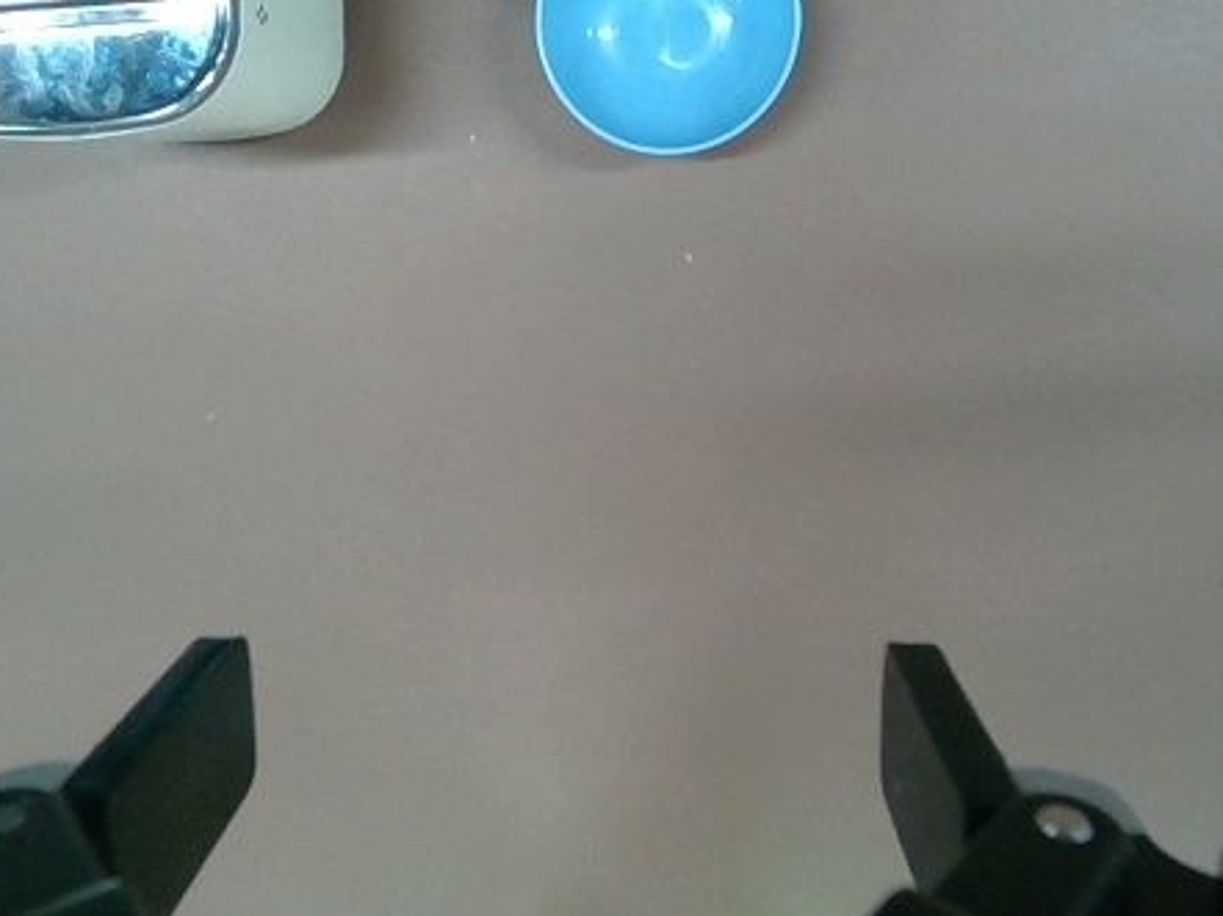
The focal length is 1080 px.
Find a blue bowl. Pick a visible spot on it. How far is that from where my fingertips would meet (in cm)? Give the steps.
Where the fingertips would meet: pixel (566, 707), depth ~ 16.4 cm
Blue bowl: pixel (668, 17), depth ~ 57.9 cm
Forward = object depth - fingertip depth = 57.9 - 16.4 = 41.5 cm
Right of the fingertips ~ 2.9 cm
Down from the fingertips ~ -21.6 cm
Total distance = sqrt(forward**2 + right**2 + down**2) = sqrt(41.5**2 + 2.9**2 + (-21.6)**2) = 46.9 cm
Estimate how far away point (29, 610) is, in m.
0.656
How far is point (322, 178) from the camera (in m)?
0.615
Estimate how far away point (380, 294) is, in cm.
62.4
